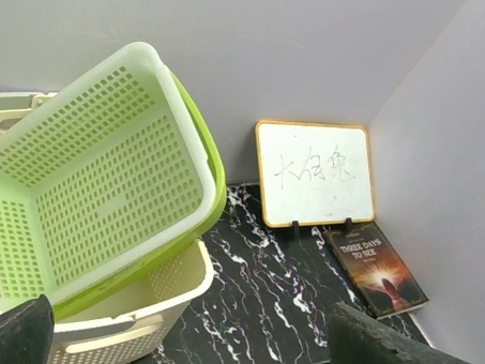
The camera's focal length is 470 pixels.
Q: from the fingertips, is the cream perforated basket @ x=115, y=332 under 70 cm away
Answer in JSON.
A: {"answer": true}
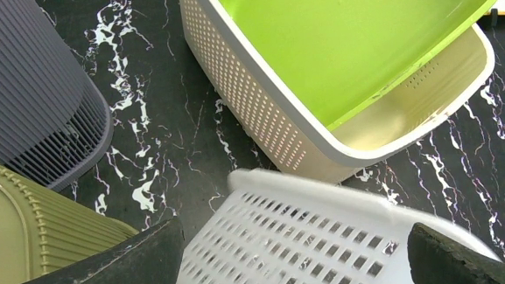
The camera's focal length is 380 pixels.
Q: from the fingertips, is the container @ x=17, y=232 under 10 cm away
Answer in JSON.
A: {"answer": false}
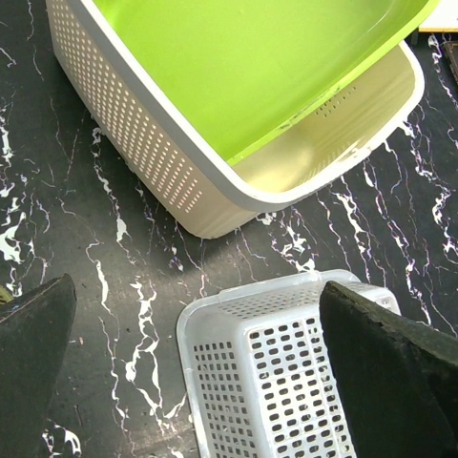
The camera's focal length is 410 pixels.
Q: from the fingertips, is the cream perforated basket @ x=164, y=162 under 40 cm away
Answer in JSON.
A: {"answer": true}
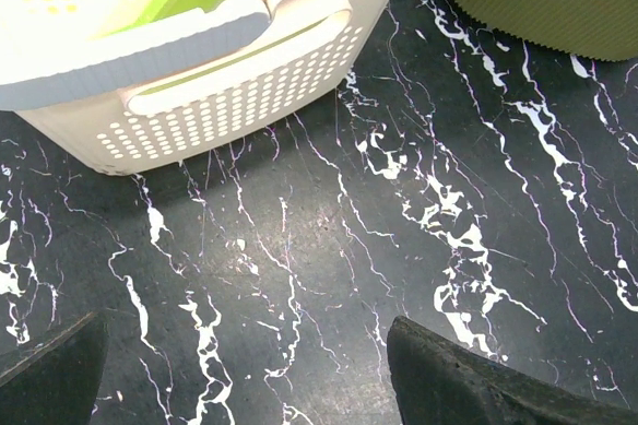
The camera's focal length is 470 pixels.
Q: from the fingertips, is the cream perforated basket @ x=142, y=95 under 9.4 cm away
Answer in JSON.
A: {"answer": false}
